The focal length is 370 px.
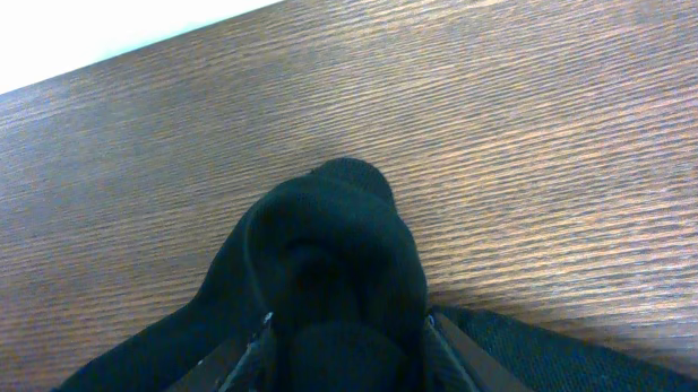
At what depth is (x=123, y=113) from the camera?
0.165 metres

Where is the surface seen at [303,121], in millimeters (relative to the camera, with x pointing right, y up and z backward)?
(-17, 28, -140)

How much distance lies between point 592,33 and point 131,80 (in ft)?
0.618

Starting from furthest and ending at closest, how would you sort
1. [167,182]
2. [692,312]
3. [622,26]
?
1. [167,182]
2. [622,26]
3. [692,312]

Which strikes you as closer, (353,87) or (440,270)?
(440,270)

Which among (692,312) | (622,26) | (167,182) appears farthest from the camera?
(167,182)

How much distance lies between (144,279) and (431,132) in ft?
0.392

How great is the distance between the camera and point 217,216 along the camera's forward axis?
138mm

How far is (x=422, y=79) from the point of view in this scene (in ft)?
0.432

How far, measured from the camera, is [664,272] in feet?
0.321

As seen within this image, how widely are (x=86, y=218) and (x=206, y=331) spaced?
8.7 centimetres

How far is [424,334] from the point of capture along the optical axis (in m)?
0.087

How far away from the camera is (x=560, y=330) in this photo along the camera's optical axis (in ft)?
0.330

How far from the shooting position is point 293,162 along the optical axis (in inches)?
5.35

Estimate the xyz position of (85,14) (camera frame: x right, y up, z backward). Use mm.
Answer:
(-129, 89, -178)

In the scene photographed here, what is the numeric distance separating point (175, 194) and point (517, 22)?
0.143 m

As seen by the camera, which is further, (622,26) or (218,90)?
(218,90)

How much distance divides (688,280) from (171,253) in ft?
0.533

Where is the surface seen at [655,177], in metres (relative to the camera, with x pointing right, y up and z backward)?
(0.088, 0.005, -0.104)

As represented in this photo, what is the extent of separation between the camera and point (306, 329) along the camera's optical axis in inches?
4.03

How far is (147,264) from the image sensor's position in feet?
0.459
